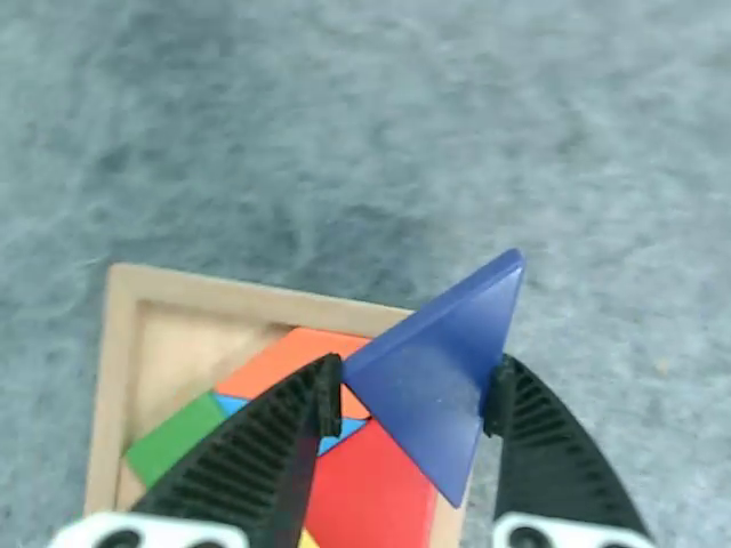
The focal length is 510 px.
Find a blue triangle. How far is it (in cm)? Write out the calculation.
Location: (419, 377)
Edges: (365, 345), (487, 378)
Apparent size = √((487 - 365)² + (378 - 345)²) = 126 px
Actual size ≈ 3.0 cm
Distance = focal length · actual size / apparent size = 510 · 3.0 / 126 = 12.1 cm
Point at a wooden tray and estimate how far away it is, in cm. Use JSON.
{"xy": [181, 330], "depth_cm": 16.6}
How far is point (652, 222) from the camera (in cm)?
15.5
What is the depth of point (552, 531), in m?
0.075
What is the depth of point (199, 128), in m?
0.166
